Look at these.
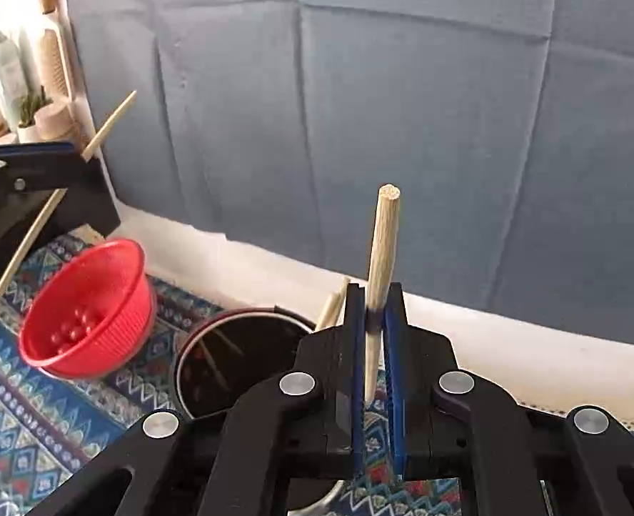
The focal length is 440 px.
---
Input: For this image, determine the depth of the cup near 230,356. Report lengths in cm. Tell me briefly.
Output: That's 30.6 centimetres.
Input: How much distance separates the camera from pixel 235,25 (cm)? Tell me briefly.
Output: Somewhere near 36.7 centimetres.
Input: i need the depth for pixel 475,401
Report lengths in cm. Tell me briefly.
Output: I'd estimate 7.4 centimetres.
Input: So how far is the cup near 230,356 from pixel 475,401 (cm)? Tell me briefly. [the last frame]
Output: Roughly 25.3 centimetres.
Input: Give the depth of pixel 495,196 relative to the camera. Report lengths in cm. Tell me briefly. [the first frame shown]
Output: Approximately 36.2 centimetres.
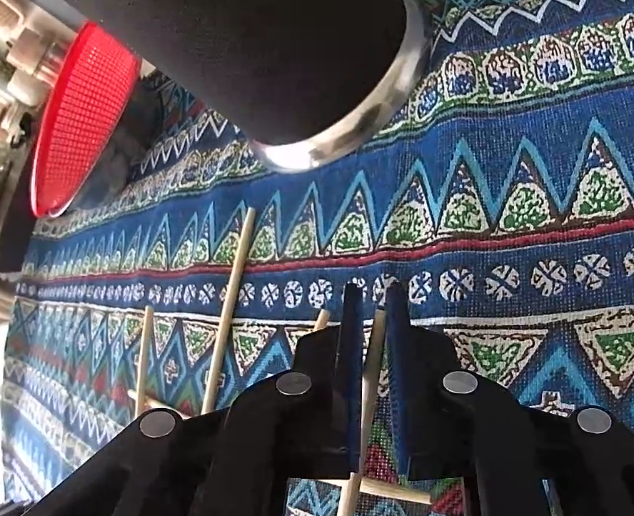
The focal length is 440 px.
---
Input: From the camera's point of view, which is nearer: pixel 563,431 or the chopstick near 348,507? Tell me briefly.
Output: Pixel 563,431 is closer to the camera.
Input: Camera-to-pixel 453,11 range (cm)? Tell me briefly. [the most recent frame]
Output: It's roughly 16.7 centimetres from the lens.
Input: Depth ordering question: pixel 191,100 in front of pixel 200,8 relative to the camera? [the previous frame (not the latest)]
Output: No.
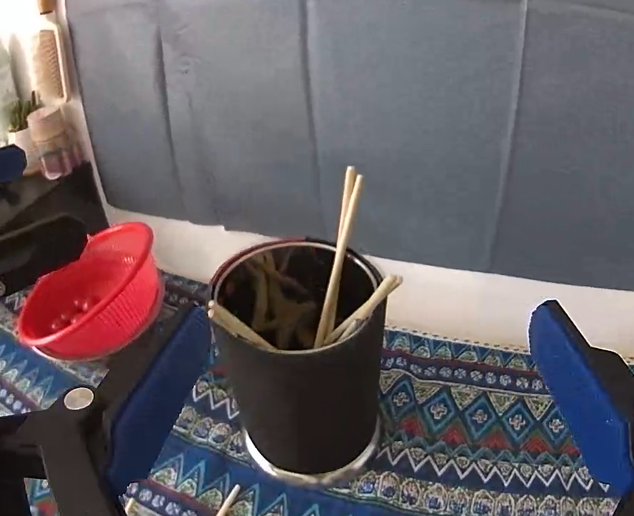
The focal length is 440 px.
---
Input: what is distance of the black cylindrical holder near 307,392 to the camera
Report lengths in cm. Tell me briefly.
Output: Looks like 24.1 centimetres.
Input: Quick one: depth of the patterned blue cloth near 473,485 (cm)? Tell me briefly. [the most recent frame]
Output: Close to 29.8 centimetres.
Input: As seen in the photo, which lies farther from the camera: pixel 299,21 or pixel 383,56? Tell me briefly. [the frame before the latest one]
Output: I'd go with pixel 383,56.
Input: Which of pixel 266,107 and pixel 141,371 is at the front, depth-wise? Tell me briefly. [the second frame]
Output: Pixel 266,107, I think.
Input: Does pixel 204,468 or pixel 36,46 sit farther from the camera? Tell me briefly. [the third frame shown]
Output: Farther: pixel 36,46
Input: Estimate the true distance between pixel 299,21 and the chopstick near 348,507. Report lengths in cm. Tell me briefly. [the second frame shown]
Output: Around 17.1 centimetres, point to point.
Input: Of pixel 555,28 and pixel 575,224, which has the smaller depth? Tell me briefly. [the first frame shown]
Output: That's pixel 555,28.
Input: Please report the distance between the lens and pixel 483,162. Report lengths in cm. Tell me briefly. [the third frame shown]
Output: It's about 40.1 centimetres away.
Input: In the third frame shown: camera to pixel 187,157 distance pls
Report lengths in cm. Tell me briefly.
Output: The camera is 53.9 centimetres from pixel 187,157.
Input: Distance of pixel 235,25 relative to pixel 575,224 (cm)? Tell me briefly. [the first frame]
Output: My estimate is 36.4 centimetres.
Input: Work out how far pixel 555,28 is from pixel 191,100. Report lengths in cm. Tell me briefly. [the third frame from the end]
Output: roughly 37.5 centimetres
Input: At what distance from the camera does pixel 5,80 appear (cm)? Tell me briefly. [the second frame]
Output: 56.0 centimetres, roughly.
